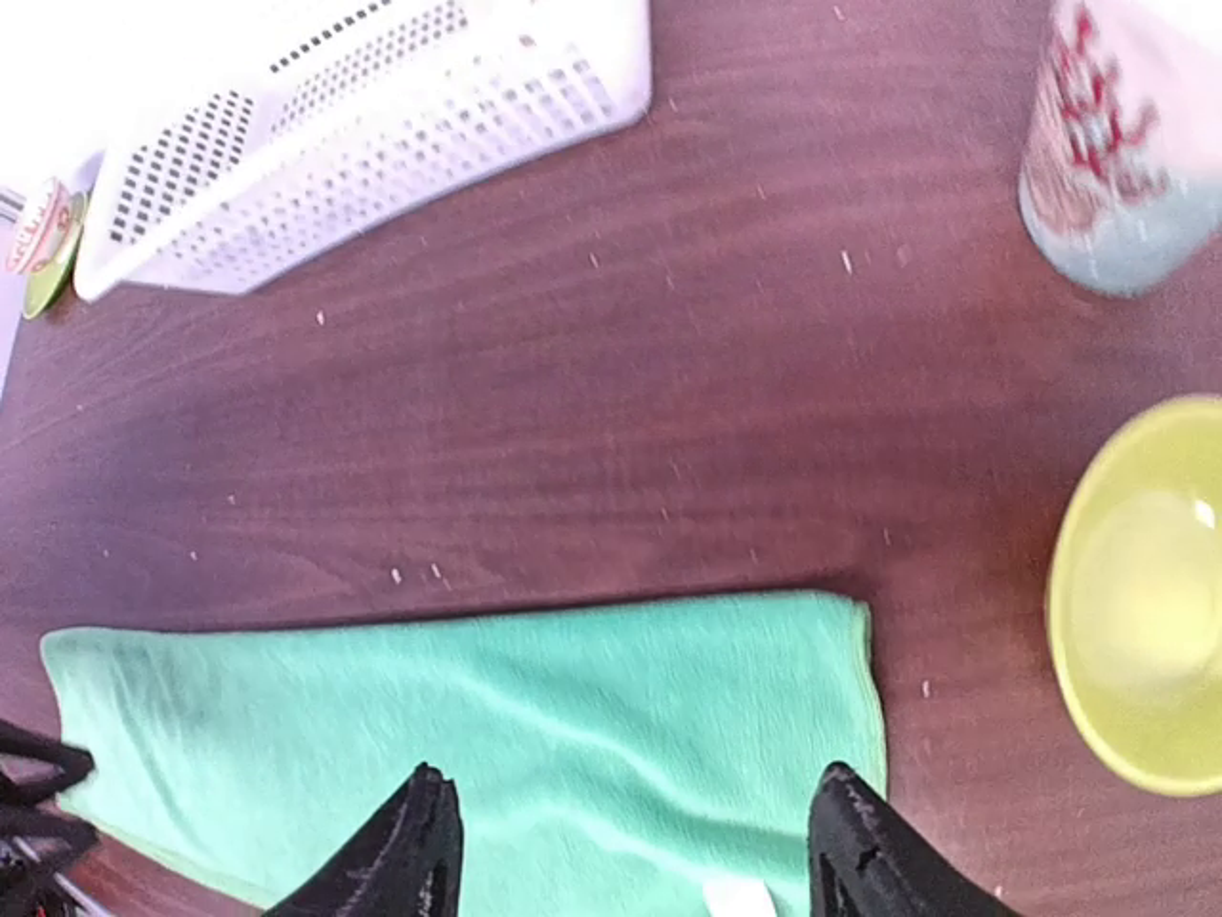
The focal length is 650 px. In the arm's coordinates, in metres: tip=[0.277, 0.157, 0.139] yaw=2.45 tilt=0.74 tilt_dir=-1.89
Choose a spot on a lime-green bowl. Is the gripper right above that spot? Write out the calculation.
Lime-green bowl: at (1135, 587)
Going straight down, the gripper lands at: (749, 704)
Offset right in the picture: about 0.139 m
Offset up in the picture: about 0.025 m
Picture right, in the arm's axes = (cos(yaw), sin(yaw)) = (cos(2.45), sin(2.45)) = (-0.770, 0.638)
Picture up, in the arm's axes = (-sin(yaw), cos(yaw)) = (-0.638, -0.770)
Move = offset right * picture right + offset up * picture up = 0.139 * (-0.770, 0.638) + 0.025 * (-0.638, -0.770) = (-0.123, 0.069) m
Goal = tip + move = (0.277, 0.157) + (-0.123, 0.069) = (0.154, 0.226) m
Distance to move = sqrt((-0.123)^2 + 0.069^2) = 0.141 m
Lined up (within 0.02 m)? 0.141 >= 0.02, so no
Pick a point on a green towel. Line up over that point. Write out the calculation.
Green towel: at (634, 753)
Going straight down, the gripper lands at: (749, 704)
Offset right in the picture: about -0.041 m
Offset up in the picture: about -0.018 m
Picture right, in the arm's axes = (cos(yaw), sin(yaw)) = (cos(2.45), sin(2.45)) = (-0.770, 0.638)
Picture up, in the arm's axes = (-sin(yaw), cos(yaw)) = (-0.638, -0.770)
Move = offset right * picture right + offset up * picture up = -0.041 * (-0.770, 0.638) + (-0.018) * (-0.638, -0.770) = (0.043, -0.012) m
Goal = tip + move = (0.277, 0.157) + (0.043, -0.012) = (0.320, 0.145) m
Distance to move = sqrt(0.043^2 + (-0.012)^2) = 0.045 m
Lined up to begin with (within 0.02 m)? 0.045 >= 0.02, so no
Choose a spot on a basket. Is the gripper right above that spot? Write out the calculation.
Basket: at (371, 106)
Going straight down, the gripper lands at: (749, 704)
Offset right in the picture: about -0.102 m
Offset up in the picture: about 0.205 m
Picture right, in the arm's axes = (cos(yaw), sin(yaw)) = (cos(2.45), sin(2.45)) = (-0.770, 0.638)
Picture up, in the arm's axes = (-sin(yaw), cos(yaw)) = (-0.638, -0.770)
Move = offset right * picture right + offset up * picture up = -0.102 * (-0.770, 0.638) + 0.205 * (-0.638, -0.770) = (-0.052, -0.223) m
Goal = tip + move = (0.277, 0.157) + (-0.052, -0.223) = (0.225, -0.066) m
Distance to move = sqrt((-0.052)^2 + (-0.223)^2) = 0.229 m
Lined up (within 0.02 m)? 0.229 >= 0.02, so no
